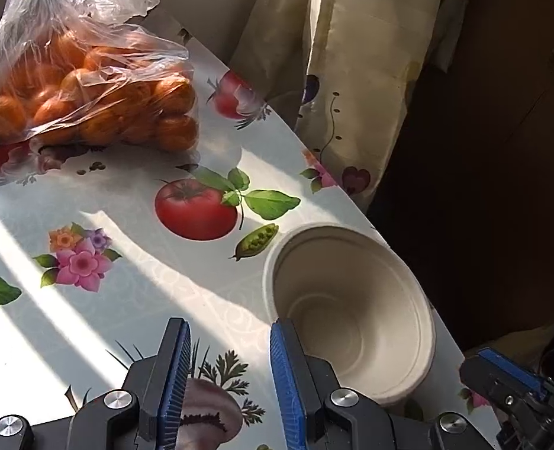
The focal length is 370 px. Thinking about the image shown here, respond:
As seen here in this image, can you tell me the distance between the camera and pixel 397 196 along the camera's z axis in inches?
37.97

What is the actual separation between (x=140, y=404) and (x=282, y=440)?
6.13 inches

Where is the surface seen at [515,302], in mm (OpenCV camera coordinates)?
(630, 190, 786)

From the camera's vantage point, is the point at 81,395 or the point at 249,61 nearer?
the point at 81,395

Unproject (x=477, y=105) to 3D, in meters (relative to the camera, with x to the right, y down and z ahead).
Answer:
(0.497, -0.288, 0.758)

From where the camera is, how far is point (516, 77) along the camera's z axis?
26.24 inches

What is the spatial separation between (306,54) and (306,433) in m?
0.56

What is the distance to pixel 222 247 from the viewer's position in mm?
276

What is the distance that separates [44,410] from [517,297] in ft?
3.24

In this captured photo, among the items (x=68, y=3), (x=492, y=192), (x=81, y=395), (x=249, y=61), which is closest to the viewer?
(x=81, y=395)

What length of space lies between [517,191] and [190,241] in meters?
0.81

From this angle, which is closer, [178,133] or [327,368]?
[327,368]

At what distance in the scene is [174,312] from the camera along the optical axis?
0.23 metres

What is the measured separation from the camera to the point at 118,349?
0.19m

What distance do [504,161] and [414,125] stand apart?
0.26 metres

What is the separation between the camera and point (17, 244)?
0.20 metres

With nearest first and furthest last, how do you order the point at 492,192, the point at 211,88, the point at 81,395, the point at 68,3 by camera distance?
the point at 81,395, the point at 68,3, the point at 211,88, the point at 492,192

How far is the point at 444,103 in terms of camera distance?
32.12 inches

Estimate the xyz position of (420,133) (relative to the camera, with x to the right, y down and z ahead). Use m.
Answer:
(0.380, -0.237, 0.879)

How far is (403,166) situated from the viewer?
933 mm

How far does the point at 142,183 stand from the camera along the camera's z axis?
0.935 ft

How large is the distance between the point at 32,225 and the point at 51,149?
89 mm
